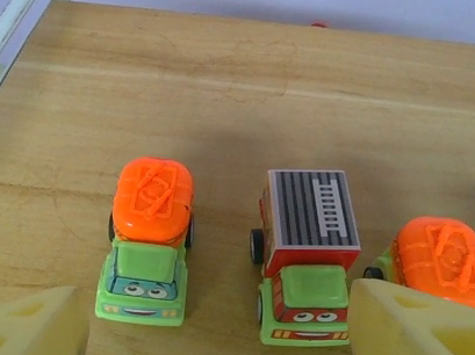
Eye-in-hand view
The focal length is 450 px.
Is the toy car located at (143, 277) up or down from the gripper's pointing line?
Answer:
down
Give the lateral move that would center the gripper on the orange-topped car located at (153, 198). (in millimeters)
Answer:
left by 20 mm
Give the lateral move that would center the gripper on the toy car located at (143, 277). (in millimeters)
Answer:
left by 22 mm
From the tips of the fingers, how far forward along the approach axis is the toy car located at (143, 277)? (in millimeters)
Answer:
37 mm
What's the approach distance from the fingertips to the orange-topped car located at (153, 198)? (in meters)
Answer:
0.054 m
